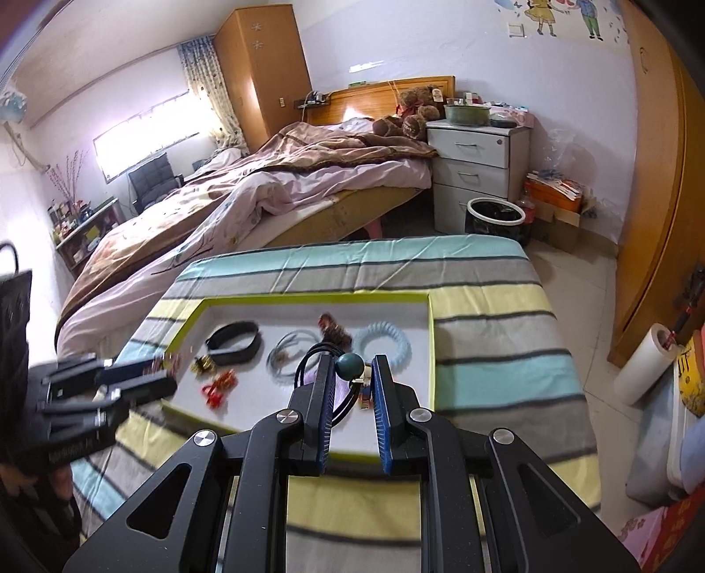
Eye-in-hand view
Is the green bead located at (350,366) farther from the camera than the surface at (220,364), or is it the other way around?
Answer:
The surface at (220,364) lies farther out.
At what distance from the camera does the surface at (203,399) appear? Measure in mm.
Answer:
Maybe 233 mm.
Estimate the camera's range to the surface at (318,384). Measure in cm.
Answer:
I'd say 9.5 cm.
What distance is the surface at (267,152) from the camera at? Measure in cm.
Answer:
Somewhere near 189.5 cm.
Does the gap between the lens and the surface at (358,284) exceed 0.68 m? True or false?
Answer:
false
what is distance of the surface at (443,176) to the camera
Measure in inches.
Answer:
I'd say 44.2 in.
